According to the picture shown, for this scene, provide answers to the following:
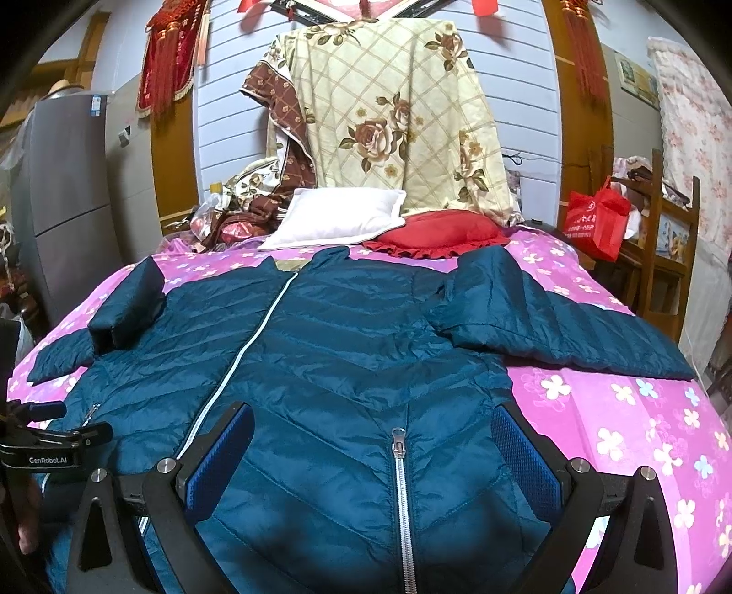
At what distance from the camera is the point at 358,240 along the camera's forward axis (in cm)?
72.8

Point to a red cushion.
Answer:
(438, 238)

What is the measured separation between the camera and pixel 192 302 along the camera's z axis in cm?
42.2

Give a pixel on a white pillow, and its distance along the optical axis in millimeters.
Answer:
(338,219), 769 millimeters

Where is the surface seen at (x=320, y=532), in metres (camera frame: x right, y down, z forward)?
(-0.029, 0.127, 0.135)

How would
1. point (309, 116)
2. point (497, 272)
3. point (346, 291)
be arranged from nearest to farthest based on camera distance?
1. point (497, 272)
2. point (346, 291)
3. point (309, 116)

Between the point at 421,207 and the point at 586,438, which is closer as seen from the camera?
the point at 586,438

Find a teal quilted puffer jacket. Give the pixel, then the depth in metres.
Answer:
(347, 338), 0.331 metres

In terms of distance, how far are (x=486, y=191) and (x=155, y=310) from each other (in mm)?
930

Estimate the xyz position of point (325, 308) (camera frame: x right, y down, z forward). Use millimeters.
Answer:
(-61, -22, 399)

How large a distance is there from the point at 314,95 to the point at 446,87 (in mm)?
494

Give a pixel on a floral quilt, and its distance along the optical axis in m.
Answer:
(393, 119), 0.832 m

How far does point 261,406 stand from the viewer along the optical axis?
0.228m

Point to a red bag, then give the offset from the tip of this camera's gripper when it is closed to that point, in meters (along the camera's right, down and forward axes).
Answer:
(594, 219), offset (0.871, -0.438, 0.643)

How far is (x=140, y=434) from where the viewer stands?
0.593 feet

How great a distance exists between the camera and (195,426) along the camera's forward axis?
206 millimetres

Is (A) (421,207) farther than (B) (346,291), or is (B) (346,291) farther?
(A) (421,207)

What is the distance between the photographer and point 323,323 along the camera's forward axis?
0.364m

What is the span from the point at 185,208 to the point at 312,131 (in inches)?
31.51

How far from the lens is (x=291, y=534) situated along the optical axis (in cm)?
13.0

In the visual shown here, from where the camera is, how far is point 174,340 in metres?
0.321

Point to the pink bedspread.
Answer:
[617, 433]

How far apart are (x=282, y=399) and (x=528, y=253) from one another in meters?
0.685
